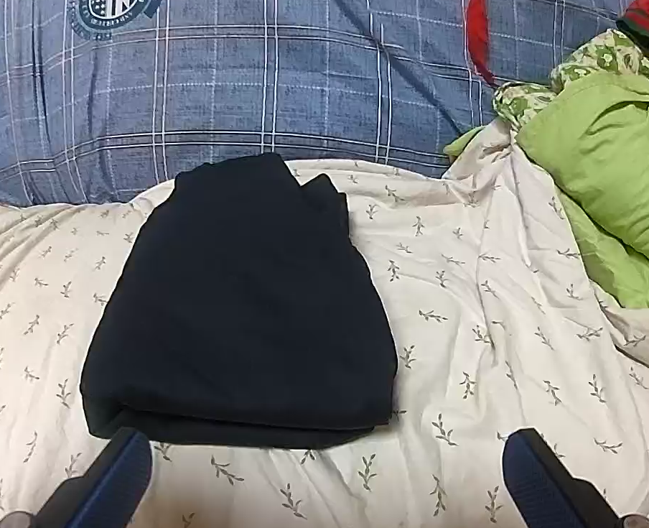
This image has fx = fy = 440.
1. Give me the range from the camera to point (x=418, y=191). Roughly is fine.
535mm
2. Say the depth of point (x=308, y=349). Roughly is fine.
290mm
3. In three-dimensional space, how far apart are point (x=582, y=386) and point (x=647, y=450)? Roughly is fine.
84mm
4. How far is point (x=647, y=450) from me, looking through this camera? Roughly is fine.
264mm
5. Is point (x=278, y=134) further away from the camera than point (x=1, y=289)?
Yes
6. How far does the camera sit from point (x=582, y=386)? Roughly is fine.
322mm
